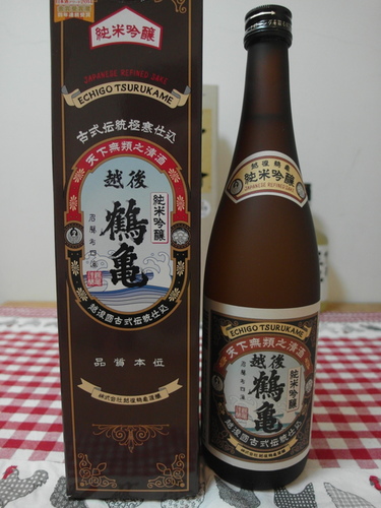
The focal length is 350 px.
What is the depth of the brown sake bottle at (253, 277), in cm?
24.2
